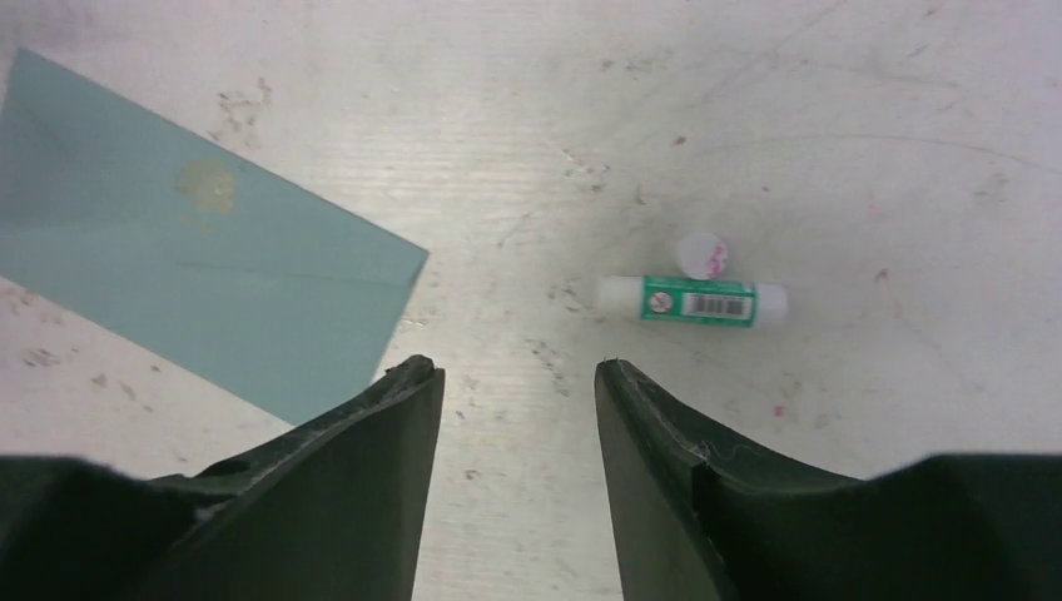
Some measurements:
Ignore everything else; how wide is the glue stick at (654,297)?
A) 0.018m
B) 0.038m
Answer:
A
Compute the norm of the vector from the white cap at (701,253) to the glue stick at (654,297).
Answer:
0.026m
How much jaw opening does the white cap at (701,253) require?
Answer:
0.021m
